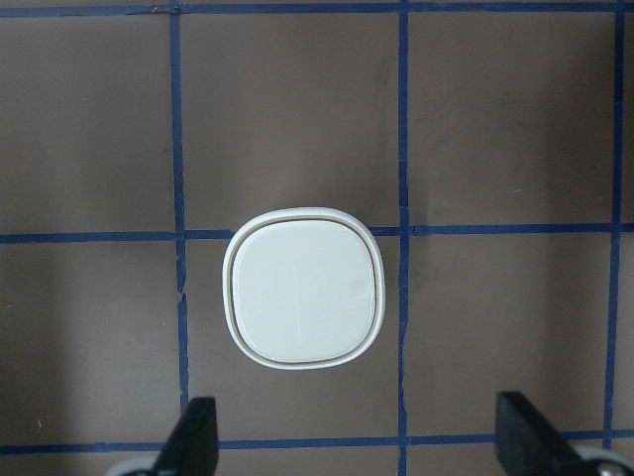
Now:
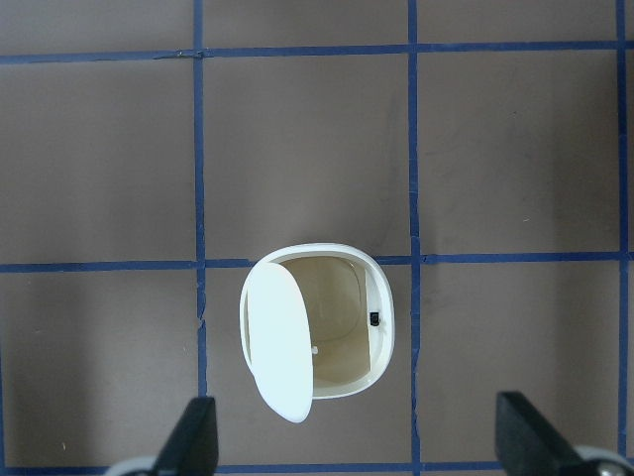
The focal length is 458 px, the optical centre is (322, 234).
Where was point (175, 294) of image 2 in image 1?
[154, 266]
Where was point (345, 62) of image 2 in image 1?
[332, 22]
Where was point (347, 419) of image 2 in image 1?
[333, 394]
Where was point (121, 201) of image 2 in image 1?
[94, 168]
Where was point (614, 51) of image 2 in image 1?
[613, 13]
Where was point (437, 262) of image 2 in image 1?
[426, 233]
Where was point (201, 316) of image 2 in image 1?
[181, 290]
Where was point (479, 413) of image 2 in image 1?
[467, 386]
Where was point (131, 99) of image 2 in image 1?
[103, 58]
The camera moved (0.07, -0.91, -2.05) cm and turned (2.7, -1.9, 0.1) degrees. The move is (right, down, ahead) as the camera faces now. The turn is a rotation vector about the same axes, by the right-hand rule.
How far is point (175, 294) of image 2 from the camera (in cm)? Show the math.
Match in image 1: (154, 266)
Lens distortion: small
Corrected for the turn = (154, 266) rotated by (-2.7, 1.9, -0.1) degrees = (170, 288)
Parallax in y = 288 - 294 = -6 px, too small to triangulate
Depth by eye ≈ 52.0 cm
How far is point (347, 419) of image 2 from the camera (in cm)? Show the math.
Match in image 1: (333, 394)
Lens distortion: small
Corrected for the turn = (333, 394) rotated by (-2.7, 1.9, -0.1) degrees = (349, 419)
Parallax in x = 349 - 347 = 2 px, too small to triangulate
Depth by eye ≈ 52.4 cm
